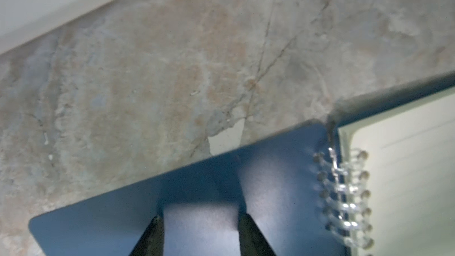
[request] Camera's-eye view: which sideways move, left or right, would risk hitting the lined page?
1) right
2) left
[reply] 1) right
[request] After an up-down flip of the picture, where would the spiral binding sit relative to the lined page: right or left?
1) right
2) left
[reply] 2) left
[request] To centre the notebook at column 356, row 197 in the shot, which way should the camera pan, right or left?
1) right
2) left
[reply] 1) right
